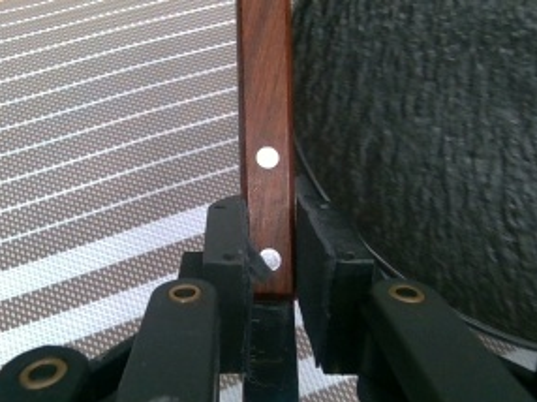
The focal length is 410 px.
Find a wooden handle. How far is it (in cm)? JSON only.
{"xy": [271, 166], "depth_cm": 10.3}
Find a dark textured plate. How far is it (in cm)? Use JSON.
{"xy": [462, 94], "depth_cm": 17.5}
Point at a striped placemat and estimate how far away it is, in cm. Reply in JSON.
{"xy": [92, 83], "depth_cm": 18.5}
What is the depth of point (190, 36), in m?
0.195
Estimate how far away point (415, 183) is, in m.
0.156
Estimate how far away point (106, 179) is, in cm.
16.8
